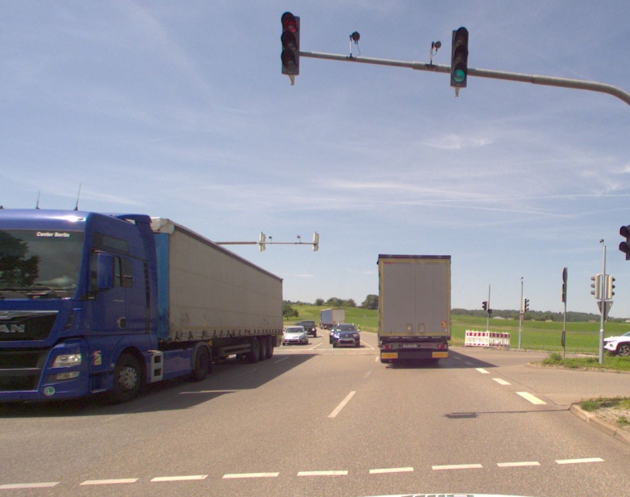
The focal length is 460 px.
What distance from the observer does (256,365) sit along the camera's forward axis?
1950 centimetres

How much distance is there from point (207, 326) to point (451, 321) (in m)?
7.61

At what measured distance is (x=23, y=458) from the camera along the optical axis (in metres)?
6.20

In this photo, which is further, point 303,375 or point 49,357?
point 303,375

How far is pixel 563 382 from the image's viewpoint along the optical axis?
10.5m

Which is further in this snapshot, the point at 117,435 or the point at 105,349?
the point at 105,349

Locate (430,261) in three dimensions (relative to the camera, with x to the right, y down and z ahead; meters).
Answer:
(3.98, 0.38, 15.55)

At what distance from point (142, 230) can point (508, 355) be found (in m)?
17.7

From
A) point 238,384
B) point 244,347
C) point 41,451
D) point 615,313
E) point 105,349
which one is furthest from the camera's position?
point 244,347

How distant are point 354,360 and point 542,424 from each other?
14.0m

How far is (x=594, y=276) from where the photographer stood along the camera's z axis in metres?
15.1

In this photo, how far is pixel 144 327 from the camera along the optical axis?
10966 mm

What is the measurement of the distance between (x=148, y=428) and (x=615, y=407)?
7.39 meters

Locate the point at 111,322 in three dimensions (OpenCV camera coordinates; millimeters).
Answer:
(-3695, 1459, 9849)

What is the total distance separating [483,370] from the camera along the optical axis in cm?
1428

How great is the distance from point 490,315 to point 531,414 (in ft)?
78.0

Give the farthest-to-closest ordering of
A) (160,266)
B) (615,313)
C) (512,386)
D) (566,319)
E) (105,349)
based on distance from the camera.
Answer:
(566,319) → (615,313) → (160,266) → (512,386) → (105,349)

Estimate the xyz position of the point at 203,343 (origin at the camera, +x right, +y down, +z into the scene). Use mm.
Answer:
(-3031, 2733, 14098)

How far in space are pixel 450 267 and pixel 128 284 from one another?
31.8 ft

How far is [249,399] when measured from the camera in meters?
10.1

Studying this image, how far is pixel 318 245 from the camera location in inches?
946

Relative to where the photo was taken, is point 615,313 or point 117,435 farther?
point 615,313

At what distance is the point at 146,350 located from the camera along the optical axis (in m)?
11.4
